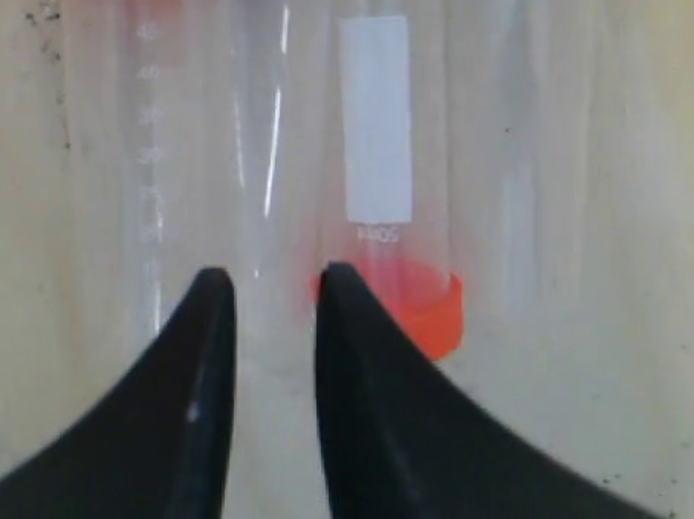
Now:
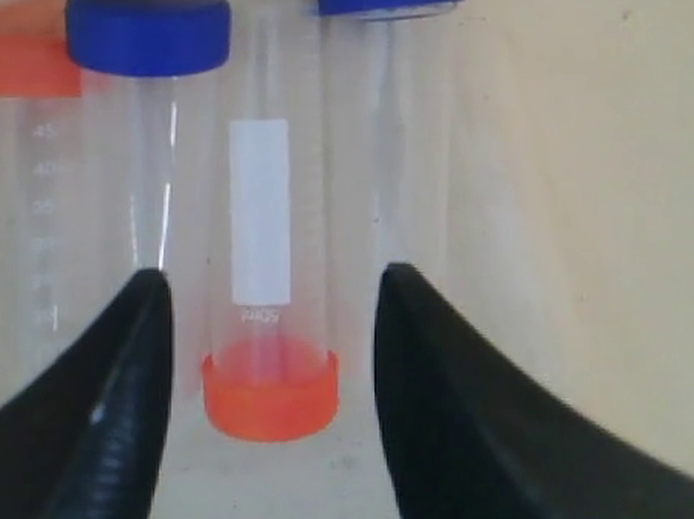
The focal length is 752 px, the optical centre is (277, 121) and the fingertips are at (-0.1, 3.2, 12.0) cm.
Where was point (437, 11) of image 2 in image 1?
out of view
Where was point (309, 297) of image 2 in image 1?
[430, 215]
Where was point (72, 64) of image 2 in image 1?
out of view
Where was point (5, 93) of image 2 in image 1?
out of view
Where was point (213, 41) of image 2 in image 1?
out of view
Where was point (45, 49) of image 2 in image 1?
out of view
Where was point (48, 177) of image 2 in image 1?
[152, 83]
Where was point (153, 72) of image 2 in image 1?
out of view
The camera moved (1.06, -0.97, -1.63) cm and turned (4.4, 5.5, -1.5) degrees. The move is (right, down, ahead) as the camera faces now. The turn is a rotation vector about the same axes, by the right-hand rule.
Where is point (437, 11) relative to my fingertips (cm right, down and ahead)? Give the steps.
Same point in image 1: out of view, so can't triangulate
Depth: about 17.7 cm
Right of the camera = (x - centre x) * depth / focal length = (437 - 277) * 17.7 / 752 = 3.8 cm
Down from the camera = (y - centre y) * depth / focal length = (11 - 121) * 17.7 / 752 = -2.6 cm
From the fingertips = (right, down, depth) - fingertips = (3.8, -2.6, 17.7) - (-0.1, 3.2, 12.0) = (3.9, -5.8, 5.7) cm
Between the fingers? no
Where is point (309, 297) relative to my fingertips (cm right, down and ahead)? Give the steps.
Same point in image 1: (430, 215)
Lens distortion: small
Without the rotation = (430, 215) rotated by (-4.4, -5.5, 1.5) degrees = (354, 276)
Shift in x = 354 - 309 = 45 px
Pixels from centre = 354 - 277 = 77 px
Depth = (focal length * move right - pixels from centre * move ahead) / shift = (752 * 1.06 - 77 * (-1.63)) / 45 = (797.12 - (-125.51)) / 45 = 922.63 / 45 = 20.5 cm
Right of the camera = (x - centre x) * depth / focal length = (309 - 277) * 20.5 / 752 = 0.9 cm
Down from the camera = (y - centre y) * depth / focal length = (297 - 121) * 20.5 / 752 = 4.8 cm
From the fingertips = (right, down, depth) - fingertips = (0.9, 4.8, 20.5) - (-0.1, 3.2, 12.0) = (1.0, 1.6, 8.5) cm
Between the fingers? no
